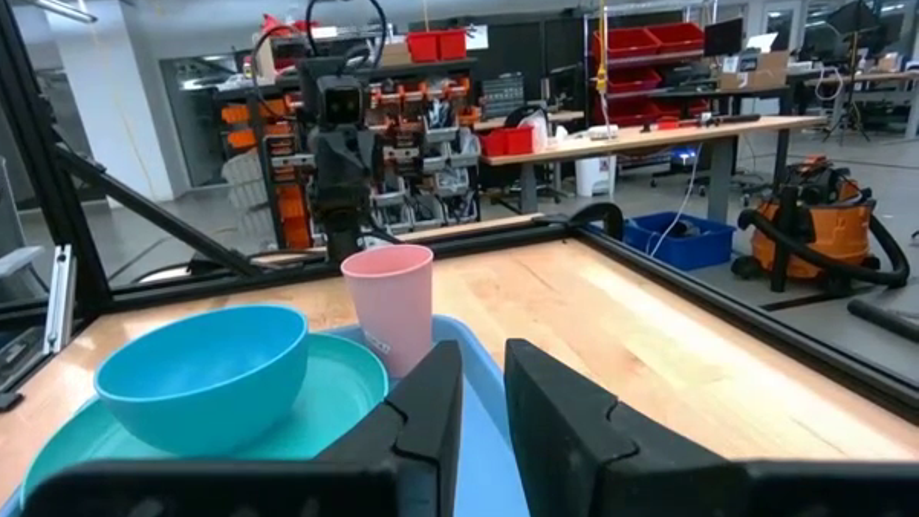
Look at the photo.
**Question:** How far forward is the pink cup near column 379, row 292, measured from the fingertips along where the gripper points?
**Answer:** 29.4cm.

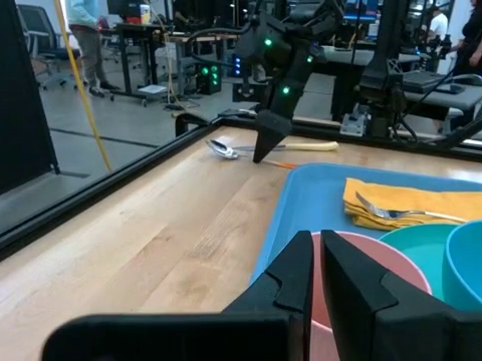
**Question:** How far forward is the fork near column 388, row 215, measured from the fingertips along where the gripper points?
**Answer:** 28.8cm.

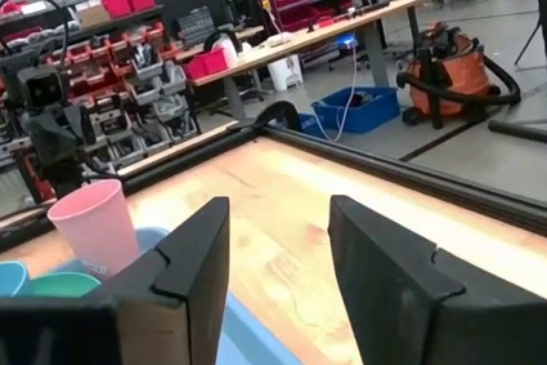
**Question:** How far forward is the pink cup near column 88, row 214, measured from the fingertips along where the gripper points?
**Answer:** 27.6cm.

